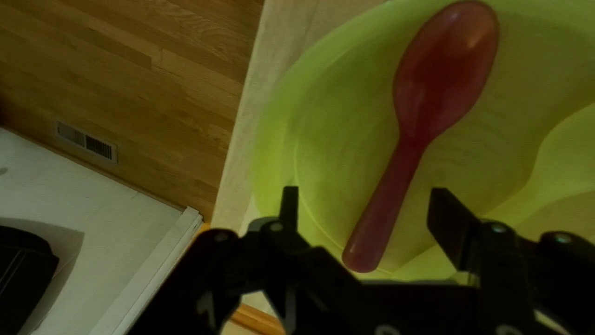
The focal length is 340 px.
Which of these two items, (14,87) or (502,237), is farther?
(14,87)

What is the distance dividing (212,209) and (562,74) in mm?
1671

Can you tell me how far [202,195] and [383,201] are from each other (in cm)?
156.3

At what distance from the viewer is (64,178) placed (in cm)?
165.2

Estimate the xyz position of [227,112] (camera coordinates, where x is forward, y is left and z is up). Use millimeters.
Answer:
(1308, 279, 214)

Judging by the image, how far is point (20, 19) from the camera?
4.282ft

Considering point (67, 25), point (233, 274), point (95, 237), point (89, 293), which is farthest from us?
point (95, 237)

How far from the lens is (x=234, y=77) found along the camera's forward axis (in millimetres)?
1206

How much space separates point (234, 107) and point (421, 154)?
3.901ft

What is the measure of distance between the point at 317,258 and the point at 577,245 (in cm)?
8.5

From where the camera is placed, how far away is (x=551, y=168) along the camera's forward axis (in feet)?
0.475

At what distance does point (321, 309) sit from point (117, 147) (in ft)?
5.778

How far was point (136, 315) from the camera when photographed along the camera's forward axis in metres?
1.381

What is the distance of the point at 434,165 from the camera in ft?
0.547

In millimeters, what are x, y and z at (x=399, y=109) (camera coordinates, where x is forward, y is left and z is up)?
(147, -43, 25)

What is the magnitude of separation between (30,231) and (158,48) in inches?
38.04

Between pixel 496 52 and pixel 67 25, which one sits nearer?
pixel 496 52

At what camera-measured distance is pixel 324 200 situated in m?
0.200

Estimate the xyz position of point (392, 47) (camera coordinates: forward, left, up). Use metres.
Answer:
(0.137, -0.037, 0.048)

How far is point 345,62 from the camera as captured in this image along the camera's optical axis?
145 millimetres

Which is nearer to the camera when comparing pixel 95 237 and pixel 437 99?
pixel 437 99

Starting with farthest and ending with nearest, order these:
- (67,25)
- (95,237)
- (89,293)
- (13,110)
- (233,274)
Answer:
(13,110)
(95,237)
(89,293)
(67,25)
(233,274)

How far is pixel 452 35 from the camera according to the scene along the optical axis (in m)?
0.121
